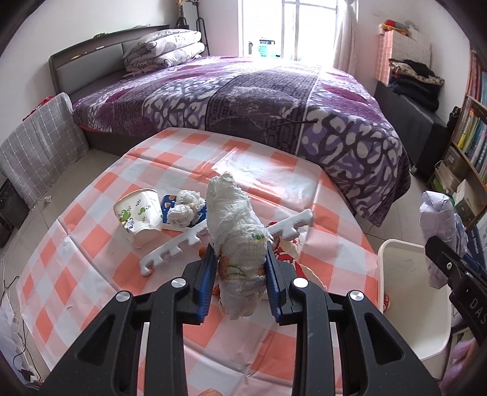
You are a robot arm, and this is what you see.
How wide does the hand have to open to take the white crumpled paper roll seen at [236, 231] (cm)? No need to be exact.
For the white crumpled paper roll seen at [236, 231], the width is 3 centimeters.
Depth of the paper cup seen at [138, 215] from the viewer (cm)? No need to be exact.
The z-distance from the camera to the paper cup seen at [138, 215] is 25 centimeters.
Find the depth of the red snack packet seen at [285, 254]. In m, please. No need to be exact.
The z-distance from the camera to the red snack packet seen at [285, 254] is 0.19 meters.
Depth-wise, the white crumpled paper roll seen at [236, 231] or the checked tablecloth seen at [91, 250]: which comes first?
Between the white crumpled paper roll seen at [236, 231] and the checked tablecloth seen at [91, 250], the one closer to the camera is the white crumpled paper roll.
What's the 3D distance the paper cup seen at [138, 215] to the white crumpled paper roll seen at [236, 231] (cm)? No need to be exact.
The distance of the paper cup seen at [138, 215] from the white crumpled paper roll seen at [236, 231] is about 21 centimeters.
